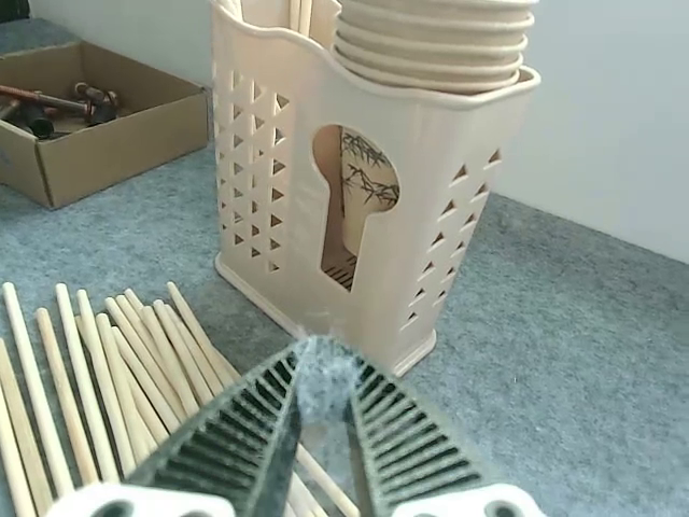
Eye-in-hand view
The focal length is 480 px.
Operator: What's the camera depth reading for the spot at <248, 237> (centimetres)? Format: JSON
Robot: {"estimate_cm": 27.3}
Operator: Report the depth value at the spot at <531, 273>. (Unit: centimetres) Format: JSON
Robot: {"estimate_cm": 36.7}
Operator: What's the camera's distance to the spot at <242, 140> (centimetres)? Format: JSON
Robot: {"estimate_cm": 23.9}
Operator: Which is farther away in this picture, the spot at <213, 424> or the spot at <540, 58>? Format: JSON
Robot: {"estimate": "spot at <540, 58>"}
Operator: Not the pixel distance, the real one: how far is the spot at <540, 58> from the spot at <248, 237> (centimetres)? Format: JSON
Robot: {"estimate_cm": 28.6}
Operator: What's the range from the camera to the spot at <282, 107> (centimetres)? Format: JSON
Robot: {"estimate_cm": 21.0}
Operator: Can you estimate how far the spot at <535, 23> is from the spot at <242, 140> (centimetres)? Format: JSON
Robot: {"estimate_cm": 27.6}
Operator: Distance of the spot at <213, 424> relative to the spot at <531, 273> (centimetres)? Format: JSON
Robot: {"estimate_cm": 31.8}
